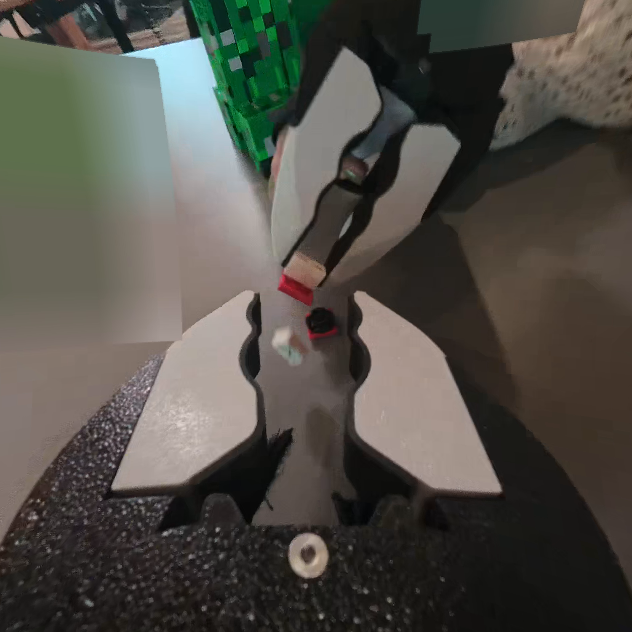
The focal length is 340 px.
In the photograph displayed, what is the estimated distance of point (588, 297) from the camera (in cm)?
18.0

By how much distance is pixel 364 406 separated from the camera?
79mm

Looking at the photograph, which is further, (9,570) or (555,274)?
(555,274)

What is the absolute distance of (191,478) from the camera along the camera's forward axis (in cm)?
6.2

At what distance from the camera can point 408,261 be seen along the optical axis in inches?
8.48

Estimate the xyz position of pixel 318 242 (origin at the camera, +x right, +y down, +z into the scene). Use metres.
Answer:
(0.001, -0.052, 0.243)

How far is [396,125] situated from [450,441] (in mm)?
166

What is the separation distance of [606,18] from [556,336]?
209 millimetres

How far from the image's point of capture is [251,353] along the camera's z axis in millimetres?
99

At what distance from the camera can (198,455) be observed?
67mm

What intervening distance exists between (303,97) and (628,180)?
0.218 meters

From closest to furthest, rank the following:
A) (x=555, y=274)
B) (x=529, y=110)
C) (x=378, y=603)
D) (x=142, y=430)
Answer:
1. (x=378, y=603)
2. (x=142, y=430)
3. (x=555, y=274)
4. (x=529, y=110)

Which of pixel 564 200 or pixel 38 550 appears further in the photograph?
pixel 564 200

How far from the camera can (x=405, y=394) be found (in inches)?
3.25

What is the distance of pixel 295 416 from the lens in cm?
16.8

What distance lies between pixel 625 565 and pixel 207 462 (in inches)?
5.85

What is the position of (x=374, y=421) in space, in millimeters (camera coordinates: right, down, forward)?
(13, 23, 75)

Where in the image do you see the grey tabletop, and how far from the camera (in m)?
[556,353], 0.166 m
